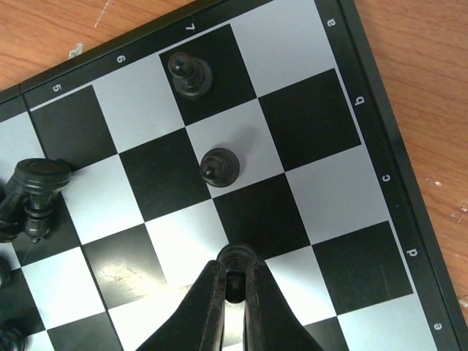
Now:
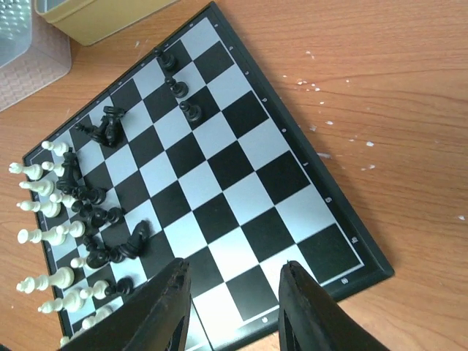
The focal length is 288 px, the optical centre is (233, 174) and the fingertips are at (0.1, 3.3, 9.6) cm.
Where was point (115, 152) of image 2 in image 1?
[45, 257]
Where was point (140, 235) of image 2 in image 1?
out of view
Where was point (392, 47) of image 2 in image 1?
out of view
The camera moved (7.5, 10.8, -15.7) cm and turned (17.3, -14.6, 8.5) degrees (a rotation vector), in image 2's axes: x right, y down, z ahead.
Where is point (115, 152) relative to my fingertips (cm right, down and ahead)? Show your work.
In image 1: (45, 257)
Lens distortion: small
Without the rotation = (45, 257) rotated by (-17.3, 14.6, -8.5) degrees = (138, 369)
Parallax in y = 369 - 152 = 217 px
Pixels from centre = 369 - 174 = 195 px
Depth = (focal length * move down - pixels from centre * move ahead) / parallax = (288 * 10.8 - 195 * (-15.7)) / 217 = (3110.4 - (-3061.5)) / 217 = 6171.9 / 217 = 28.4 cm
Right of the camera ≈ -11.8 cm
Down from the camera ≈ -2.2 cm
From the fingertips = (right, down, depth) - fingertips = (-11.8, -2.2, 28.4) - (0.1, 3.3, 9.6) = (-11.9, -5.5, 18.8) cm
Is that point where the fingertips would close? no
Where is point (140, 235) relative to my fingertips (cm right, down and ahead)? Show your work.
In image 1: out of view, so can't triangulate
Depth ≈ 24.5 cm
Right of the camera = (x - centre x) * depth / focal length = (140 - 233) * 24.5 / 288 = -7.9 cm
Down from the camera = (y - centre y) * depth / focal length = (235 - 174) * 24.5 / 288 = 5.2 cm
From the fingertips = (right, down, depth) - fingertips = (-7.9, 5.2, 24.5) - (0.1, 3.3, 9.6) = (-8.0, 1.9, 14.9) cm
Is that point where the fingertips would close? no
